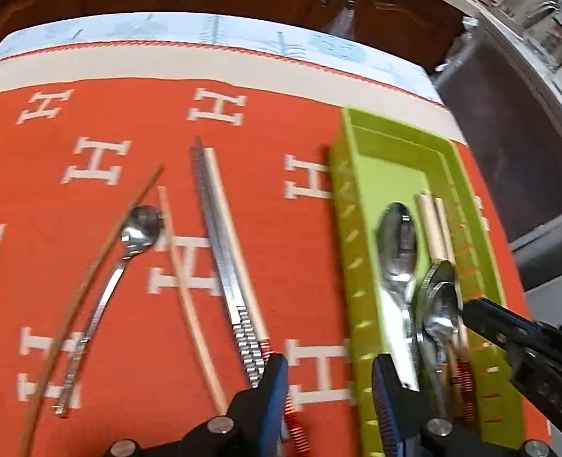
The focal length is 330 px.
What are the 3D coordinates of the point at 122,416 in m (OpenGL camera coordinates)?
(-0.094, -0.100, -0.148)

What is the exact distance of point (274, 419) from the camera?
0.266 ft

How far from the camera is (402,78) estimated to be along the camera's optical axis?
1.372 feet

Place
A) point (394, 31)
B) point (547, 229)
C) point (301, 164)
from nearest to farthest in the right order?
point (301, 164)
point (547, 229)
point (394, 31)

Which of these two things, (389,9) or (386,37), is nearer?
(389,9)

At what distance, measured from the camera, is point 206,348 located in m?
0.179

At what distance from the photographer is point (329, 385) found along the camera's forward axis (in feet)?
0.614

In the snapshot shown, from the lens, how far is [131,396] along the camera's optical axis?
15.6 cm

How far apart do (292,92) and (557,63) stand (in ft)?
2.788

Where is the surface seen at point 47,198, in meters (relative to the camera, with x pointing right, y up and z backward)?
(-0.174, 0.030, -0.199)

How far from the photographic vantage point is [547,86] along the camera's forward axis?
466mm

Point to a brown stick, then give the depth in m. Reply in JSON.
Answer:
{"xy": [76, 305], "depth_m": 0.172}

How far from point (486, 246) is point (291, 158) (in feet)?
0.574

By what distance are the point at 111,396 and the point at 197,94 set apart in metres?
0.250

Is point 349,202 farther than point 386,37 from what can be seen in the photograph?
No

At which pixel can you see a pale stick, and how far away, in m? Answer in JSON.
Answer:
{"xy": [191, 305], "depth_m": 0.189}

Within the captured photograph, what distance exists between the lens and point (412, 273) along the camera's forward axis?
21.8cm

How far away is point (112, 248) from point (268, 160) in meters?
0.137

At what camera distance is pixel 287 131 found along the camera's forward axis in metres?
0.286
